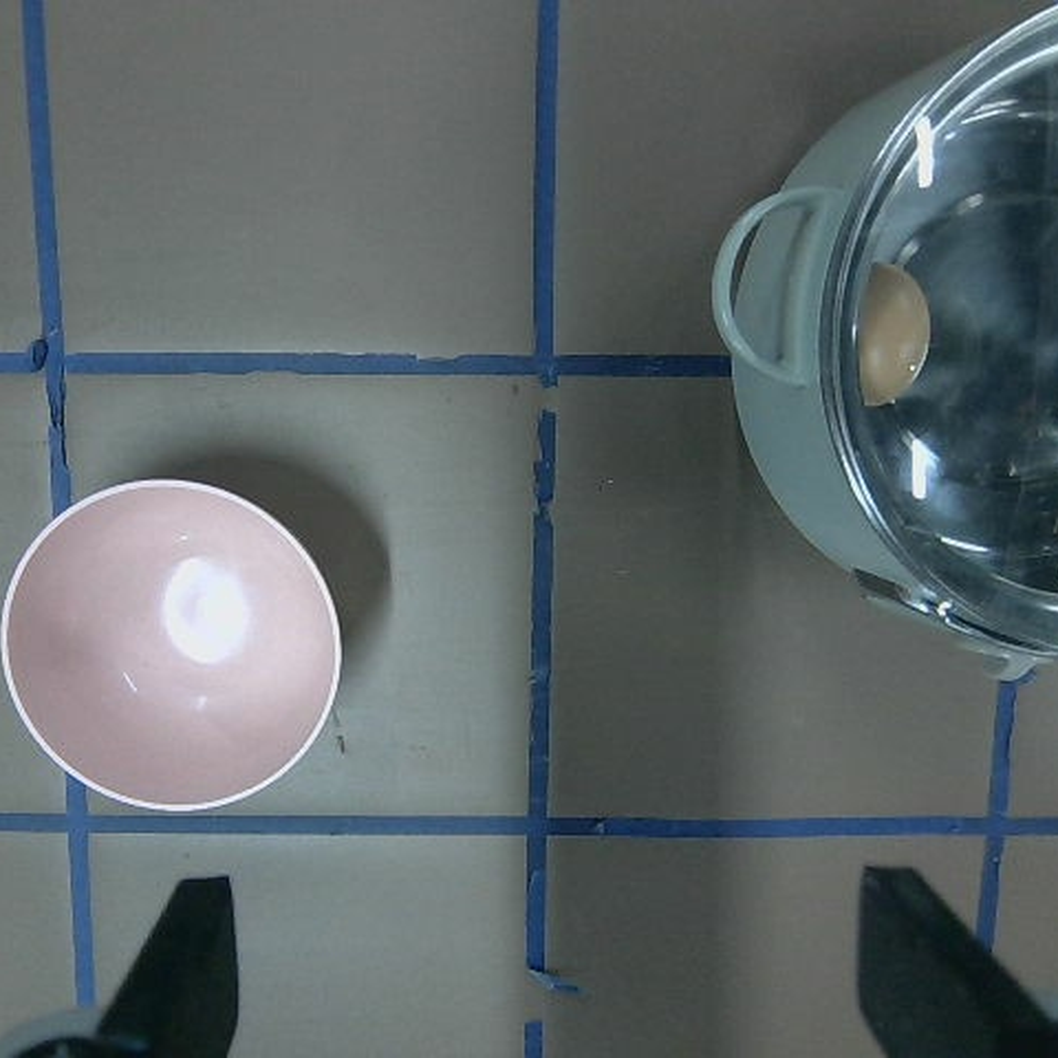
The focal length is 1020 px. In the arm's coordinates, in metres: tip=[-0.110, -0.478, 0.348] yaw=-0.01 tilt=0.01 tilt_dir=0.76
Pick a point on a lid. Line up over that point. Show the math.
Lid: at (995, 428)
Where the gripper would land: (485, 572)
Gap right in the picture ≈ 0.233 m
Gap up in the picture ≈ 0.066 m
Picture right, in the arm's axes = (cos(yaw), sin(yaw)) = (cos(-0.01), sin(-0.01)) = (1.000, -0.010)
Picture up, in the arm's axes = (-sin(yaw), cos(yaw)) = (0.010, 1.000)
Move = gap right × picture right + gap up × picture up = 0.233 × (1.000, -0.010) + 0.066 × (0.010, 1.000) = (0.234, 0.064) m
Goal = tip + move = (-0.110, -0.478) + (0.234, 0.064) = (0.124, -0.414) m
Length of the move = √(0.234² + 0.064²) = 0.243 m
Lined up to begin with (within 0.02 m)? 0.243 ≥ 0.02, so no
